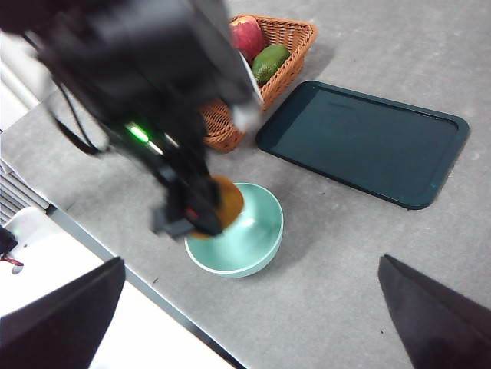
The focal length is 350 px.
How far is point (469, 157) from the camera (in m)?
0.44
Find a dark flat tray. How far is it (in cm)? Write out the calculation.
Location: (364, 141)
Opposite edges: (281, 104), (451, 169)
Size in pixels = sqrt((451 - 281)**2 + (169 - 104)**2) = 182 px
Actual size ~ 26.9 cm
Depth = focal length * actual size / size in pixels = 350 * 26.9 / 182 = 51.7 cm
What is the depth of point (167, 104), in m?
0.22
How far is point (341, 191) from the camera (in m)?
0.46
